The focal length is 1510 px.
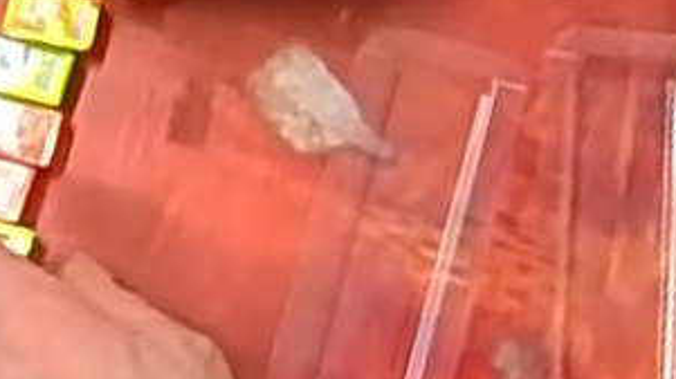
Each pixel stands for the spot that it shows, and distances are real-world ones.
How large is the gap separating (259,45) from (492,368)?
11.2 cm

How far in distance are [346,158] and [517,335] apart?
0.067 meters

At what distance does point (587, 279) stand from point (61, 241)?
0.145 meters

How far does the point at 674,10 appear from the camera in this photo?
0.430m

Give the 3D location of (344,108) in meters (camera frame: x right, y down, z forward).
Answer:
(0.002, -0.023, 0.424)

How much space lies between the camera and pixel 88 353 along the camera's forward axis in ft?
1.129

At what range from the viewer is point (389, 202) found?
1.376ft

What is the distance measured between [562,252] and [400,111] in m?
0.059

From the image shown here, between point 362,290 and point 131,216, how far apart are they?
2.65 inches

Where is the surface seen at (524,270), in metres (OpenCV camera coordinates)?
(0.051, 0.022, 0.415)

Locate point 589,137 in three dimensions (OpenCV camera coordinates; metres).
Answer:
(0.070, -0.015, 0.425)

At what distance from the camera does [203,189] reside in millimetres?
419

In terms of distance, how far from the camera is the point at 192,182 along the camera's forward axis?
1.377ft

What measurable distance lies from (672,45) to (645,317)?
0.249ft

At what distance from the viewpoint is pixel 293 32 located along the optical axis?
1.419 ft

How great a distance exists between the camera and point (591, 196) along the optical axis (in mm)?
422

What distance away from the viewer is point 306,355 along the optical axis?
1.337 feet

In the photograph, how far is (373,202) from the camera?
0.419m
